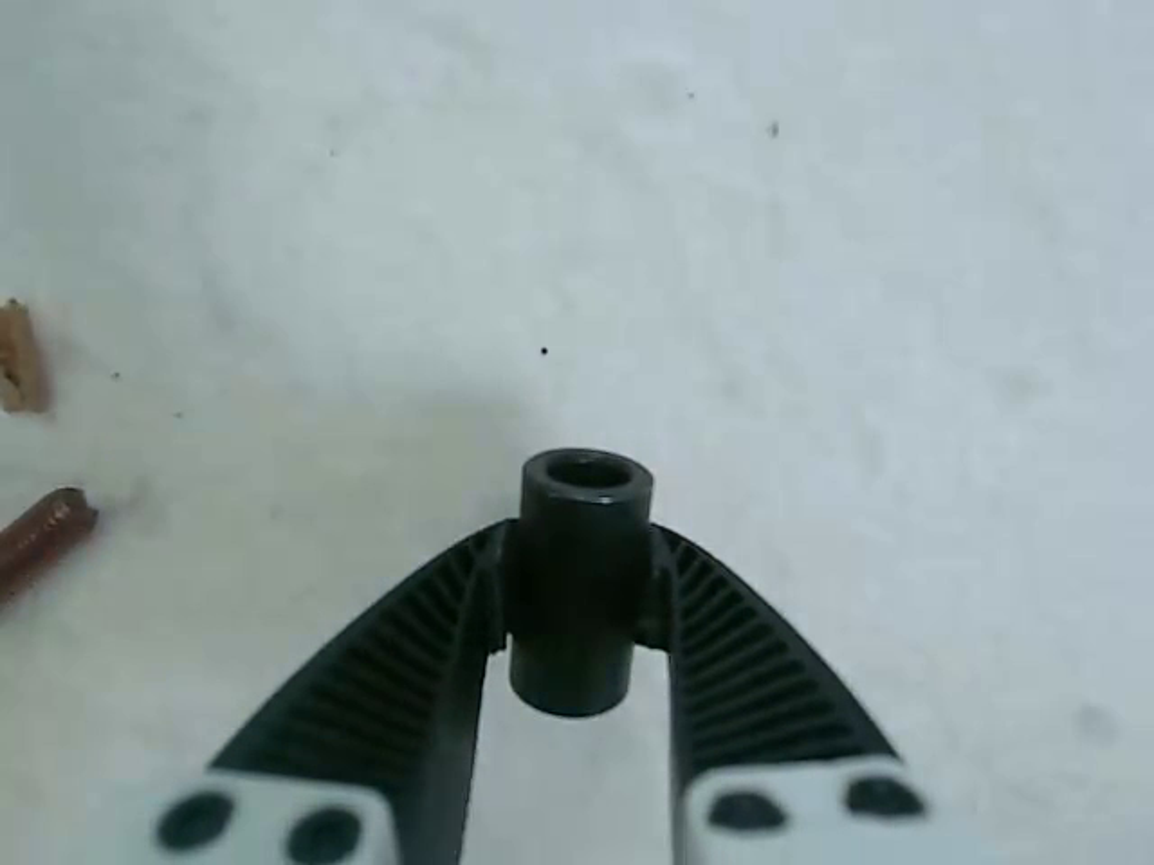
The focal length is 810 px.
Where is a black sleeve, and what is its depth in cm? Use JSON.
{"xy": [581, 622], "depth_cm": 12.0}
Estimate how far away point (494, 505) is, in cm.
14.7
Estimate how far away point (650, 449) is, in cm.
14.3
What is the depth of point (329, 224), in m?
0.134
